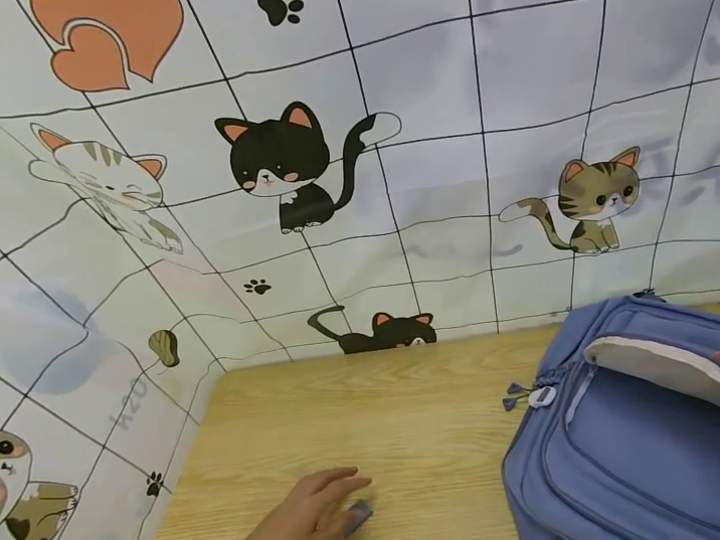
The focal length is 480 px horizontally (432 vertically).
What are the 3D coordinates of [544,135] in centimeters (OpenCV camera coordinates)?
(20.5, -16.6, 52.3)

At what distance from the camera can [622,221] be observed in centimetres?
61.7

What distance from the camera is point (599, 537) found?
403mm

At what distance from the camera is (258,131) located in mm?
505

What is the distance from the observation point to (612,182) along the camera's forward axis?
0.573m

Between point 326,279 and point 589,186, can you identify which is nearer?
point 589,186

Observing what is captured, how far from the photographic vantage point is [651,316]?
2.000ft

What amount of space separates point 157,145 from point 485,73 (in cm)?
32.8

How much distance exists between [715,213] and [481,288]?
333mm

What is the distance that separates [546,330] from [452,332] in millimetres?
152

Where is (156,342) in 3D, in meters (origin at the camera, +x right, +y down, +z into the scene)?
(-0.278, 0.113, 0.696)

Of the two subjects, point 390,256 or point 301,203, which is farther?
point 390,256

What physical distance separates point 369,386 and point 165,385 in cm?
29.2

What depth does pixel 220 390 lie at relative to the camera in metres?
0.826

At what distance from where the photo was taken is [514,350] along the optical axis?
725 mm

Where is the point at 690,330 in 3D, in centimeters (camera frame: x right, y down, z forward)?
(42.6, 8.5, 56.4)

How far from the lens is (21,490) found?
1.557 feet

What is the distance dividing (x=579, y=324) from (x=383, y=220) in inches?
13.30

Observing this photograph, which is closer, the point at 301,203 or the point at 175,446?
the point at 301,203

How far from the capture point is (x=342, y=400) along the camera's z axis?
0.743 m

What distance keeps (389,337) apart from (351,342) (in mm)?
64
